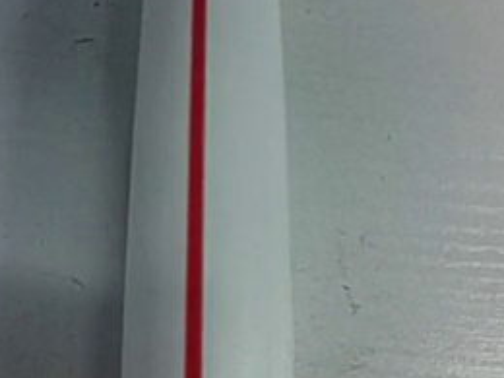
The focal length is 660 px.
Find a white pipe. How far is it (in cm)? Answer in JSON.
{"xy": [208, 280], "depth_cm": 8.7}
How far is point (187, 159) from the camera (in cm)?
9.7
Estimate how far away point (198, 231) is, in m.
0.091
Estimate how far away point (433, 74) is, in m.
0.127
